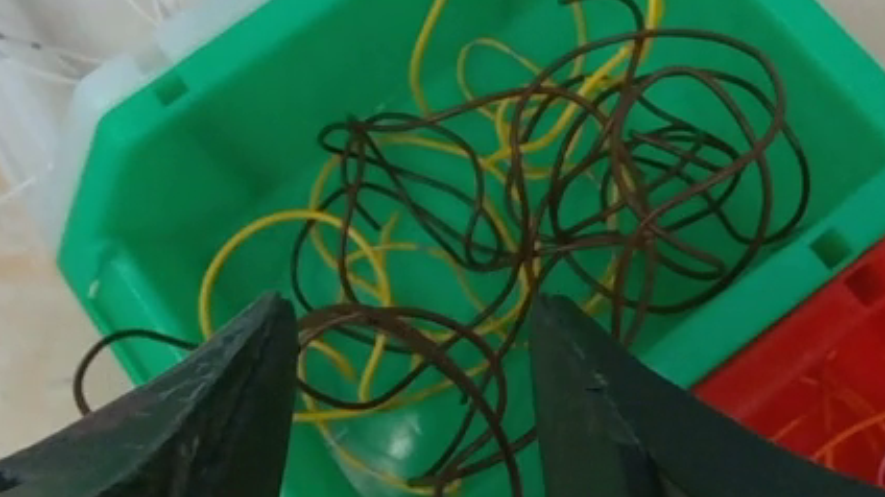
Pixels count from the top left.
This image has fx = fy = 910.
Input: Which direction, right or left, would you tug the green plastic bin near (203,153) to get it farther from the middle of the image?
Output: left
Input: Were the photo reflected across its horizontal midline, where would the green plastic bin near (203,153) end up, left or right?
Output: left
